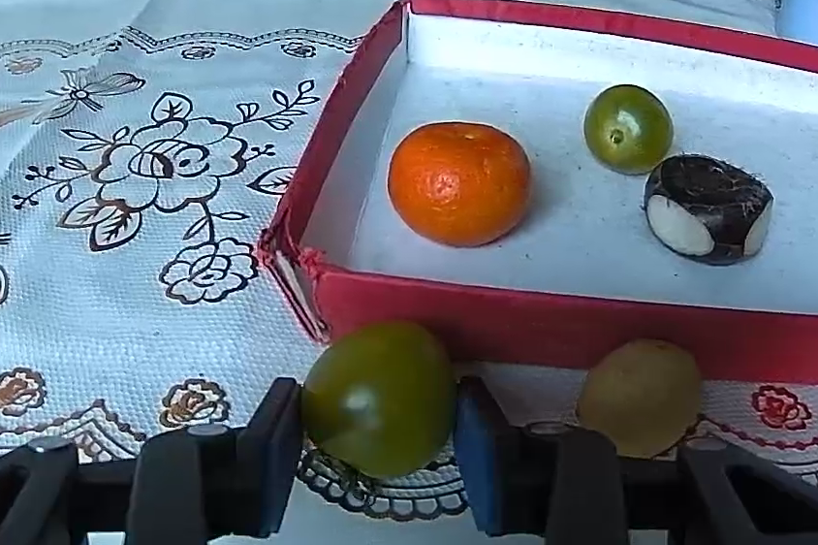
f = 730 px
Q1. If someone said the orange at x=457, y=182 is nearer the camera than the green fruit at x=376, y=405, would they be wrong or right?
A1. wrong

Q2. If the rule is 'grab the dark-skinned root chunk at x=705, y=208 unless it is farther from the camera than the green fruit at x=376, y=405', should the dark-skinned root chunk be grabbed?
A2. no

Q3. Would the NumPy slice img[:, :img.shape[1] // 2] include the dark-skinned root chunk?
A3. no

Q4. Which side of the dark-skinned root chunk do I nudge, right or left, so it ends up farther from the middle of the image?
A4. left

